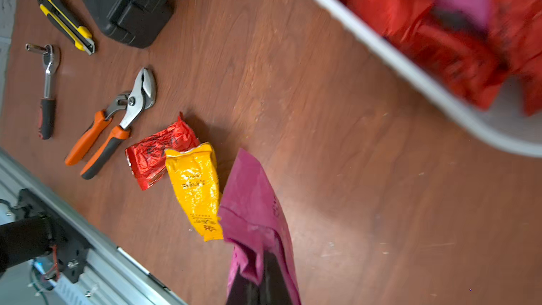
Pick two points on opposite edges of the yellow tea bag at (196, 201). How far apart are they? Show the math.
Actual span ~ 9.5 cm
Edges: (189, 150), (201, 235)
Apparent span = sqrt((201 - 189)**2 + (235 - 150)**2) = 86 px
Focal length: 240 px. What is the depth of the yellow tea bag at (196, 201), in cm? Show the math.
Depth = focal length * actual span / apparent span = 240 * 9.5 / 86 = 26.5 cm
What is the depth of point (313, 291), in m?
0.25
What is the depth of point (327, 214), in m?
0.24
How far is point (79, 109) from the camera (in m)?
0.39
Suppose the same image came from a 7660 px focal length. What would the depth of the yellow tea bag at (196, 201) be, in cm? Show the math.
Depth = focal length * actual span / apparent span = 7660 * 9.5 / 86 = 846.2 cm
